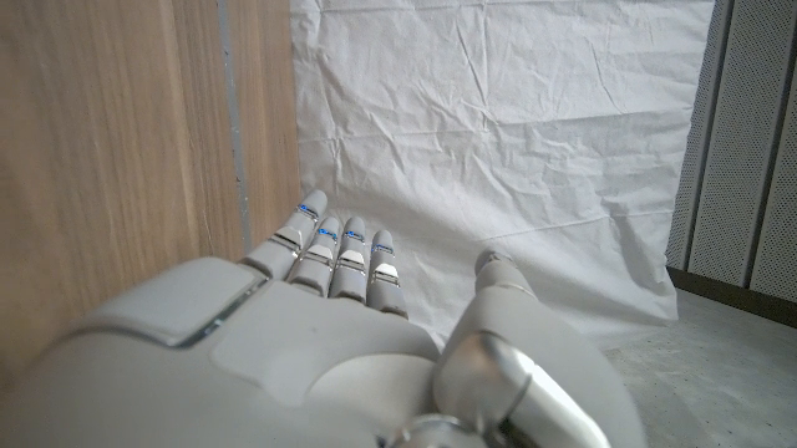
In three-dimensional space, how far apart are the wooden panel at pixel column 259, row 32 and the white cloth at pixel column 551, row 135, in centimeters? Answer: 53.8 cm.
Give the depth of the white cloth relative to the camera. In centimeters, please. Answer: 56.5 cm.
